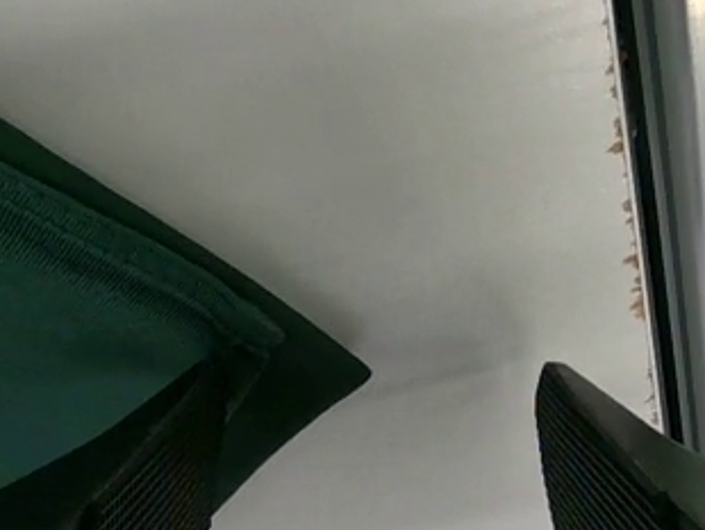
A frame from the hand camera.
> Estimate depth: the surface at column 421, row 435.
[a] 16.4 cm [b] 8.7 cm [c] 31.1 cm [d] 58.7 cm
a
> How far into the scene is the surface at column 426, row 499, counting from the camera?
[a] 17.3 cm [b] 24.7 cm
a
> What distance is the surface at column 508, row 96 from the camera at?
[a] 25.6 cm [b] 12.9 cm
b
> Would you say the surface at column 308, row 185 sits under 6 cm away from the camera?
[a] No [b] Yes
a
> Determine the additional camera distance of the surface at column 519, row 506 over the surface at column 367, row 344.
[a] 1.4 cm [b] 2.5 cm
b
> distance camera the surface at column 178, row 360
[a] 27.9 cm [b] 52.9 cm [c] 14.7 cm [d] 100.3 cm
c
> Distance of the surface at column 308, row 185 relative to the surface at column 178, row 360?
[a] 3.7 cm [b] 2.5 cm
a
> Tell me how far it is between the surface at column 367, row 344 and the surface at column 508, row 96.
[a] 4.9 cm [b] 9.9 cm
a
